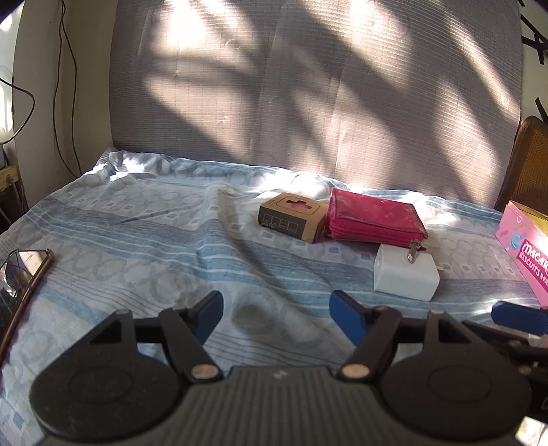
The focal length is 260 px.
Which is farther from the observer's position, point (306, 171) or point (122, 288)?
point (306, 171)

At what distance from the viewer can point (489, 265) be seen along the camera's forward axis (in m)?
0.255

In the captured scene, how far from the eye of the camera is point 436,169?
0.374 meters

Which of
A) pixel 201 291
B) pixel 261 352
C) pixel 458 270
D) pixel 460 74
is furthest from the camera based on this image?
pixel 460 74

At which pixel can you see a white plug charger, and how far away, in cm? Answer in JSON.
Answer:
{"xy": [406, 276], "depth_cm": 18.9}

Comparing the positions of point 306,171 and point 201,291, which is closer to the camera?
point 201,291

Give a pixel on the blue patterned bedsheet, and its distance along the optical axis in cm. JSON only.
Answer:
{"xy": [137, 220], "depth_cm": 26.0}

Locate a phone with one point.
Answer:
[24, 274]

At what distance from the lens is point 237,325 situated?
159 millimetres

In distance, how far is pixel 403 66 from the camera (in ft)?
0.961

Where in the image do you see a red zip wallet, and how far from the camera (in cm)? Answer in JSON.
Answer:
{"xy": [373, 218], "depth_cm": 22.9}

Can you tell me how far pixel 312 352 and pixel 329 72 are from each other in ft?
1.195

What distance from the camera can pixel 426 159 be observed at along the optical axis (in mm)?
369

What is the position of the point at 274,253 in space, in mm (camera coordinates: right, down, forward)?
(-5, 15, 227)

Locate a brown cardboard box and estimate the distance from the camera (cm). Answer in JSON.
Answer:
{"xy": [293, 216], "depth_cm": 25.7}

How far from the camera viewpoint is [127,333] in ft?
0.242

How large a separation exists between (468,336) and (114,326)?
0.416 ft

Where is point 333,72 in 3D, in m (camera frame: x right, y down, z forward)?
(0.080, -0.244, 0.319)

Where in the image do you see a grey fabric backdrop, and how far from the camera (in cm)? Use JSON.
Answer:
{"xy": [307, 86], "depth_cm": 33.6}

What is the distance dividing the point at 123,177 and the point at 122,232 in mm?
171

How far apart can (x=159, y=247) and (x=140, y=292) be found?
64 mm

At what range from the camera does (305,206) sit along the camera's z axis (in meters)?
0.282

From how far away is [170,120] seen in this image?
1.242 feet
